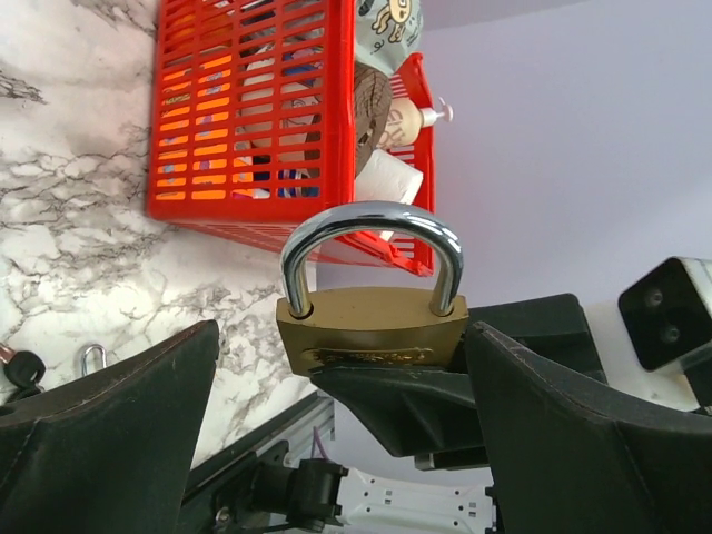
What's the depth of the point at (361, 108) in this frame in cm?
38.9
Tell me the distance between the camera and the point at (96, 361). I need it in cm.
39.7
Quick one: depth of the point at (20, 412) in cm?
7.3
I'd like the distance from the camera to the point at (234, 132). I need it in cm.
40.3
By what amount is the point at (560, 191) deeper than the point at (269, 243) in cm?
21.9
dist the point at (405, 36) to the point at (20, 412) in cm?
45.4
